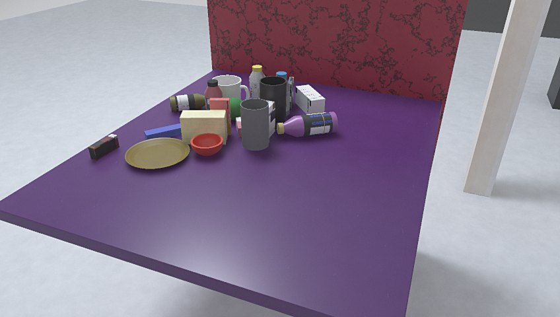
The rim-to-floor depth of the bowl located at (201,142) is 2.9cm.
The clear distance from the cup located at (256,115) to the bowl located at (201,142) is 5.2cm.
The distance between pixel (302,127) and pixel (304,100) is 18.4cm.
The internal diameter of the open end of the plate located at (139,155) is 15.4cm.
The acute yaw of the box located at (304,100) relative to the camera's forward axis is 20 deg.
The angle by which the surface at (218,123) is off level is 90 deg.
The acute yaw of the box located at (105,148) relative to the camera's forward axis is 26 deg.
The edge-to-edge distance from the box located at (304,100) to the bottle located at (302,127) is 6.9cm.
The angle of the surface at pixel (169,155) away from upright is 90 deg.
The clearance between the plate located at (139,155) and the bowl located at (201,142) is 0.8cm.
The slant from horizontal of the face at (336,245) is 0 deg.
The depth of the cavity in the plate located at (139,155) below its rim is 1.0cm.
